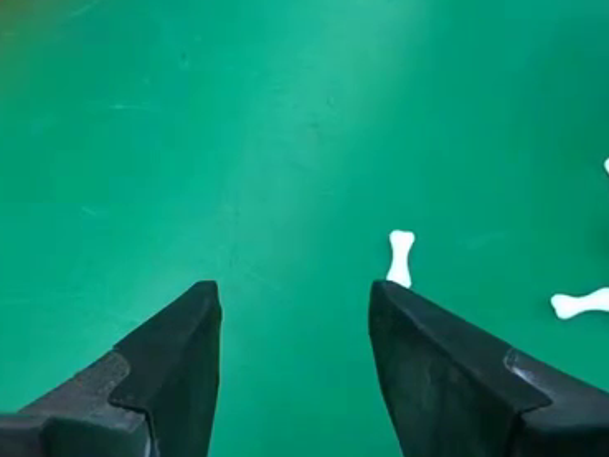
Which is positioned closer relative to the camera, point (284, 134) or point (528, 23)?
point (284, 134)

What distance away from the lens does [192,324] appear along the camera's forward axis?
0.083 m

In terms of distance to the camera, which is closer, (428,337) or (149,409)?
(149,409)

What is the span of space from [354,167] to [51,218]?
135 mm

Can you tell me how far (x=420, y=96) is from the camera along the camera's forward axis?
0.897ft

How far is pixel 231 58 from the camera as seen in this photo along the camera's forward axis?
0.269m

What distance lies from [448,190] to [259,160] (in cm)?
8.6

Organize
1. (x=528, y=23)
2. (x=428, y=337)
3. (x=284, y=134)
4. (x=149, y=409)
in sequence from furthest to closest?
(x=528, y=23) > (x=284, y=134) > (x=428, y=337) > (x=149, y=409)

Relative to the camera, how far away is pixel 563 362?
219 millimetres

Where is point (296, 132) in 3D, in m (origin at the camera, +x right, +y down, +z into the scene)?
(-0.005, -0.045, 0.253)

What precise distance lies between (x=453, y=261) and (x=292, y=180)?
0.076 meters

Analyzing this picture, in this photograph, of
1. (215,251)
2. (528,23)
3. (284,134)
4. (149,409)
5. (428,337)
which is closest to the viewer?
(149,409)

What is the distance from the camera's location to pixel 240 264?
0.716ft

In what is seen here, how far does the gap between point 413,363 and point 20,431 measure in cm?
6.5

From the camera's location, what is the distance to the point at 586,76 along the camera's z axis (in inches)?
11.60

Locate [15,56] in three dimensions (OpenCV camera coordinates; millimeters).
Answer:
(-145, -86, 251)

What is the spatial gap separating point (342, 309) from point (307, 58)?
5.32 inches

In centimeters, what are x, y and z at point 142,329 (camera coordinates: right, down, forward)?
(-2.5, 1.6, 8.2)

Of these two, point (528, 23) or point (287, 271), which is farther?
point (528, 23)

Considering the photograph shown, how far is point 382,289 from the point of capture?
106mm

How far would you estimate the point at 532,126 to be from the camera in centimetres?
27.4

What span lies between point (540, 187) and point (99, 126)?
205 mm

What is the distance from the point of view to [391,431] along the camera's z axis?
0.198 meters
